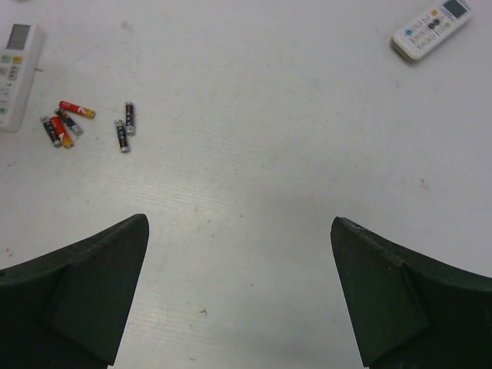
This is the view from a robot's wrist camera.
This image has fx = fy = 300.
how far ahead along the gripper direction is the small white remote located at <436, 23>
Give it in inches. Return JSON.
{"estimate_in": 14.0}
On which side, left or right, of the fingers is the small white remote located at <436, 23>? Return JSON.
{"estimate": "right"}
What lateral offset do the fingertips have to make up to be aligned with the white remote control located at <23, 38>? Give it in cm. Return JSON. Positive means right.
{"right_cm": -28.0}
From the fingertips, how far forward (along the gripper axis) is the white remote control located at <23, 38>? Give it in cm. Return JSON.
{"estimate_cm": 30.7}
